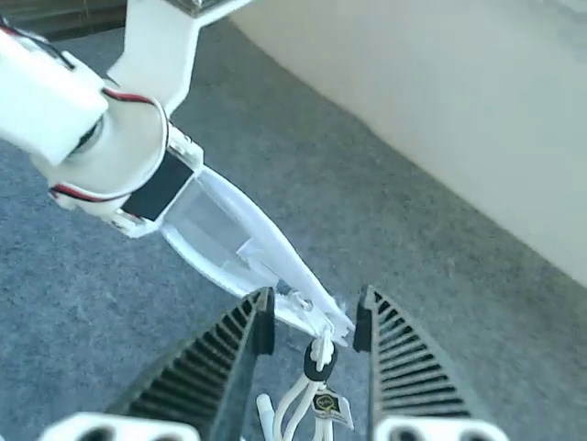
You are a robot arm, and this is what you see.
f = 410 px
real distance pixel (x=115, y=330) to pixel (x=404, y=170) ... 15.2 in
which farther pixel (x=489, y=181) vs pixel (x=127, y=333) ... Pixel (x=489, y=181)
pixel (x=115, y=330) camera distance ... 13.8 in
real distance pixel (x=489, y=181) to pixel (x=478, y=286) ... 5.1 in
camera-to-pixel (x=386, y=199) distance ... 19.9 in
